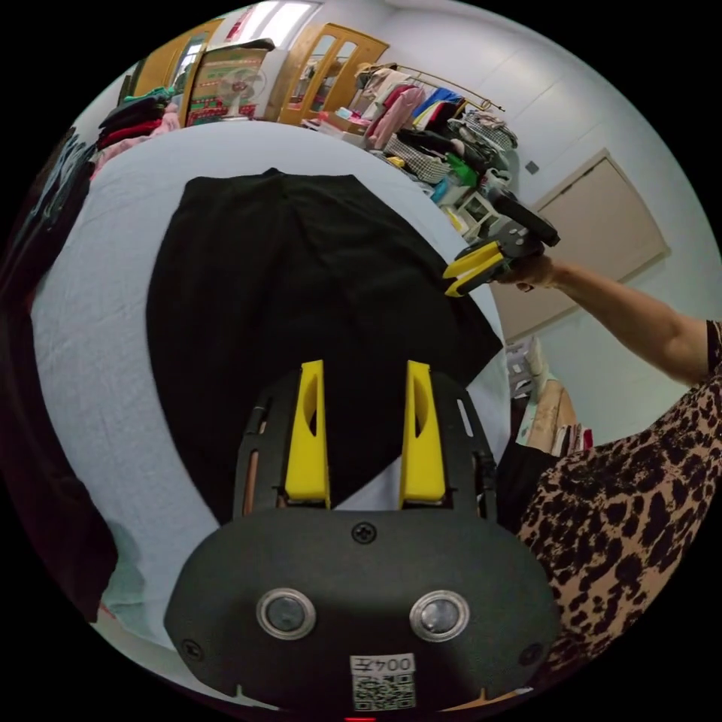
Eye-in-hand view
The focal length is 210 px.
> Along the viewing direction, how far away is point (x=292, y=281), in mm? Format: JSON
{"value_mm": 254}
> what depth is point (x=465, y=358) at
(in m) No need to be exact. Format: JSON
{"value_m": 0.37}
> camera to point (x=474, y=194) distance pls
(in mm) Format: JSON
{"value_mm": 1459}
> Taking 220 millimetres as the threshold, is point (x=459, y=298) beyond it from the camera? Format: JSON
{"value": true}
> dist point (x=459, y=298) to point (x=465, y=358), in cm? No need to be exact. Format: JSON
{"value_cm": 14}
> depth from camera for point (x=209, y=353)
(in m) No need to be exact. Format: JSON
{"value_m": 0.19}
